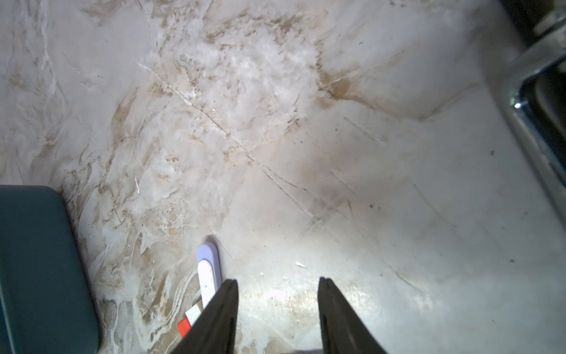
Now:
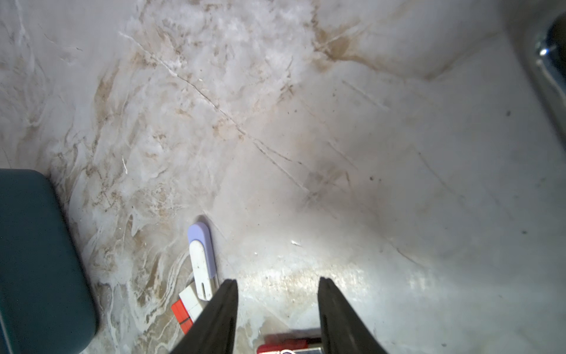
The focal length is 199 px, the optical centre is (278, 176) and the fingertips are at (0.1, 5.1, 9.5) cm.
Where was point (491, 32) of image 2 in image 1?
[473, 82]
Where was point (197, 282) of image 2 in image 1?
[204, 301]
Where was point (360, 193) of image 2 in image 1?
[361, 219]
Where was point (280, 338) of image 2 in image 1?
out of view
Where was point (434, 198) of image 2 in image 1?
[429, 226]
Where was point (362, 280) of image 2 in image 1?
[364, 302]
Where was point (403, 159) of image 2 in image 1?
[400, 189]
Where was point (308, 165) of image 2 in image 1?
[313, 192]
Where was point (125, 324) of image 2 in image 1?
[129, 341]
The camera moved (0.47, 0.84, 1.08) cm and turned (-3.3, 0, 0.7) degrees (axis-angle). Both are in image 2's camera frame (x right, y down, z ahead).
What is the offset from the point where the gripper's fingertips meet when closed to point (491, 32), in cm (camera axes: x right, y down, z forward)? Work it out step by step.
In image 1: (473, 82)
Lens distortion: small
Without the rotation = (473, 82) rotated by (3.3, 0, -0.7) degrees = (478, 65)
Disparity in y = 65 - 32 = 33 px
Pixels from centre = 65 - 176 = -111 px
Depth = (focal length * move down - pixels from centre * move ahead) / disparity = (199 * 0.84 - (-111) * 1.08) / 33 = (167.16 - (-119.88)) / 33 = 287.04 / 33 = 8.7 cm
Right of the camera ≈ 9.4 cm
Down from the camera ≈ -5.9 cm
Offset = (right, down, depth) - fingertips = (9.4, -5.9, 8.7) - (0.1, 5.1, 9.5) = (9.3, -11.0, -0.8) cm
Would the fingertips close on that exact spot? no
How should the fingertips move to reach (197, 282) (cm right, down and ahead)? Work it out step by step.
In image 1: (204, 301)
Lens distortion: small
Without the rotation = (204, 301) rotated by (3.3, 0, -0.7) degrees = (208, 286)
Disparity in x = 208 - 197 = 11 px
Pixels from centre = 208 - 278 = -70 px
Depth = (focal length * move right - pixels from centre * move ahead) / disparity = (199 * 0.47 - (-70) * 1.08) / 11 = (93.53 - (-75.6)) / 11 = 169.13 / 11 = 15.4 cm
Right of the camera ≈ -6.3 cm
Down from the camera ≈ 7.7 cm
Offset = (right, down, depth) - fingertips = (-6.3, 7.7, 15.4) - (0.1, 5.1, 9.5) = (-6.4, 2.6, 5.9) cm
Would the fingertips close on that exact spot? no
